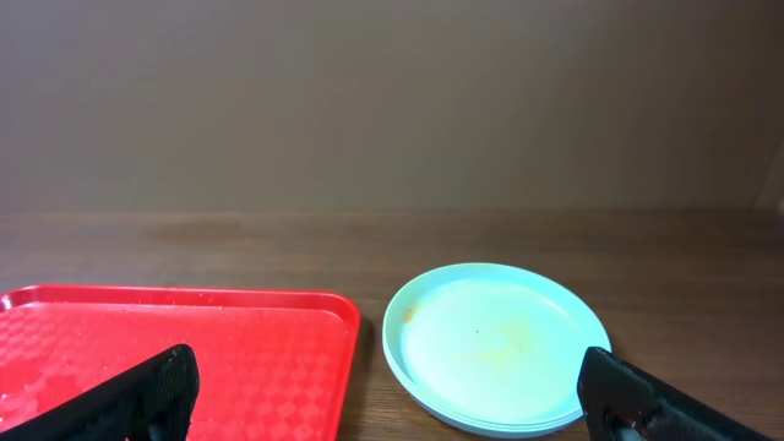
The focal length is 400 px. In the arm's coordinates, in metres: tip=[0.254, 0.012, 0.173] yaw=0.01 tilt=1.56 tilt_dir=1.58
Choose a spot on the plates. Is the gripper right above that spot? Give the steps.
Plates: pixel (497, 343)
Where the gripper would land: below the picture
Gap right in the picture ~ 0.089 m
Gap up in the picture ~ 0.195 m
Picture right, in the arm's axes = (cos(yaw), sin(yaw)) = (cos(0.01), sin(0.01)) = (1.000, 0.010)
Picture up, in the arm's axes = (-sin(yaw), cos(yaw)) = (-0.010, 1.000)
Move = gap right * picture right + gap up * picture up = 0.089 * (1.000, 0.010) + 0.195 * (-0.010, 1.000) = (0.087, 0.196) m
New position = tip + move = (0.254, 0.012) + (0.087, 0.196) = (0.341, 0.208) m
Distance to move = sqrt(0.087**2 + 0.196**2) = 0.214 m
Lined up (within 0.02 m)? 0.214 >= 0.02, so no
